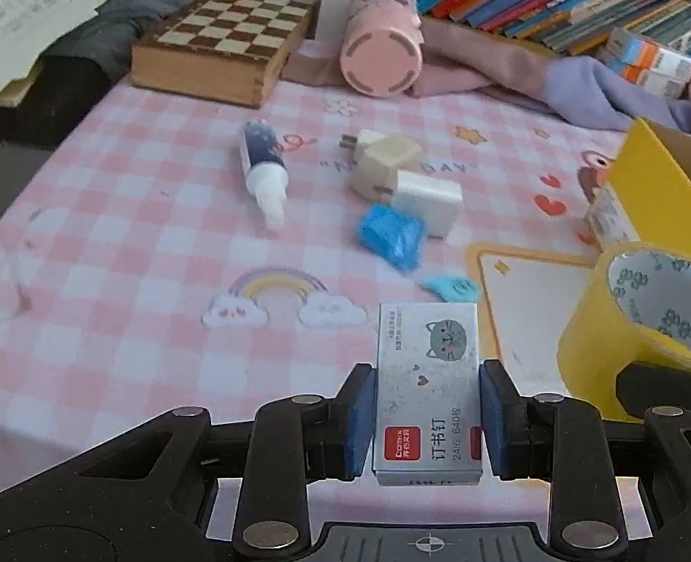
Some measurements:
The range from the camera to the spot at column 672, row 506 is 7 centimetres.
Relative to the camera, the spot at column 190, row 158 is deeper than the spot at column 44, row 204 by 7 centimetres.
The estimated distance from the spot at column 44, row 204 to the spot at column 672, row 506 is 43 centimetres.
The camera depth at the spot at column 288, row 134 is 50 centimetres.
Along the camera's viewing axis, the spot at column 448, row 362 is 15 centimetres out.
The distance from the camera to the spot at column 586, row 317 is 18 centimetres.
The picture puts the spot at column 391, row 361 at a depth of 15 centimetres.
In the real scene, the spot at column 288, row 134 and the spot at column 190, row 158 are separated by 10 centimetres, point to point.
